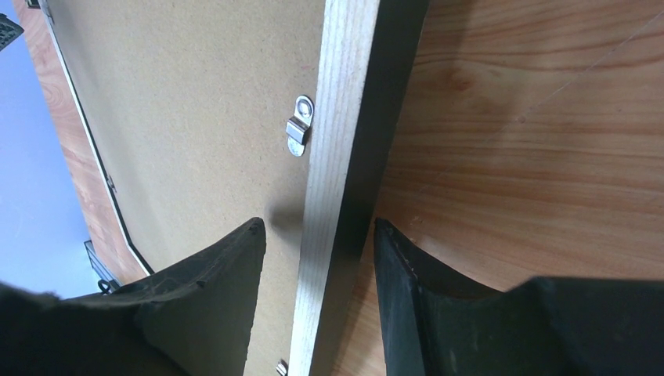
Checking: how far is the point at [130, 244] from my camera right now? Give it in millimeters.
Roughly 399 mm
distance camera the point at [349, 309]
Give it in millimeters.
Roughly 199 mm
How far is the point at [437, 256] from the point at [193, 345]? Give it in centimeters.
Roughly 10.8 cm
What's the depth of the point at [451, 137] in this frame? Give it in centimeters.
Roughly 12.8 cm
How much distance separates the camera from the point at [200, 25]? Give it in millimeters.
Roughly 168 mm
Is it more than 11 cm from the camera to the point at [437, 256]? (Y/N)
Y
